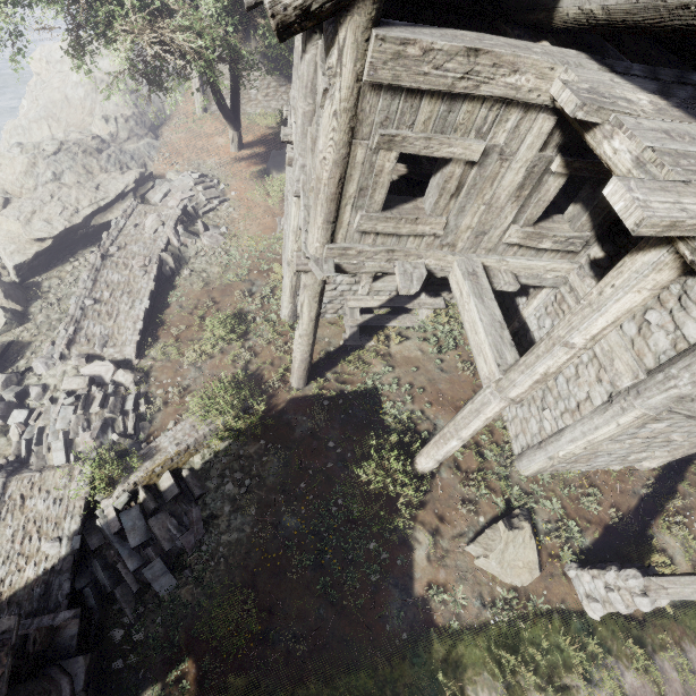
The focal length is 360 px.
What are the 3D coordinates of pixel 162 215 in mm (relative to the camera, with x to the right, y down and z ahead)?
(-6759, -4801, 13166)

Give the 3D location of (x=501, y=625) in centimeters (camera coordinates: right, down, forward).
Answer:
(268, 485, 633)

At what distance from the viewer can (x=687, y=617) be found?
6.54m

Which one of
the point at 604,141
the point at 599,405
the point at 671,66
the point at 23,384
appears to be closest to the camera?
the point at 604,141

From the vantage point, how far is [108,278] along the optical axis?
36.1 feet

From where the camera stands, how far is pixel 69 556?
22.3 ft

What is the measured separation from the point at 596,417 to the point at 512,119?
4.66 meters

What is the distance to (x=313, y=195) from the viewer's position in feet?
16.8

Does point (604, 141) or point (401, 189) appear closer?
point (604, 141)

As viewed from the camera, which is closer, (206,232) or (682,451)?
(682,451)

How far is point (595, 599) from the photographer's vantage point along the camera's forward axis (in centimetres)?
630

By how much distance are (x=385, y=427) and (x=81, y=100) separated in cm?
2147

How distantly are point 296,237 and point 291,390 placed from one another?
12.0 ft

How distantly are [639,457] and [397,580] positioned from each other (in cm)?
537

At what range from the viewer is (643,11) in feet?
9.96

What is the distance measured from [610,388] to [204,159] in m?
18.2

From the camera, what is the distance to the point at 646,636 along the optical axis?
622 cm

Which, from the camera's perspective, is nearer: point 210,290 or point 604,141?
point 604,141

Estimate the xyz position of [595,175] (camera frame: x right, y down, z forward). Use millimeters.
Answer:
(3317, -2314, 4949)

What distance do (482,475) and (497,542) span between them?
54.5 inches

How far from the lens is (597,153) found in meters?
3.51

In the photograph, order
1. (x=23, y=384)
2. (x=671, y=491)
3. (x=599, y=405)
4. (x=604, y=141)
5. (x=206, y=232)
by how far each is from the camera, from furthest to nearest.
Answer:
(x=206, y=232), (x=23, y=384), (x=671, y=491), (x=599, y=405), (x=604, y=141)

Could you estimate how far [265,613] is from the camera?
21.0ft
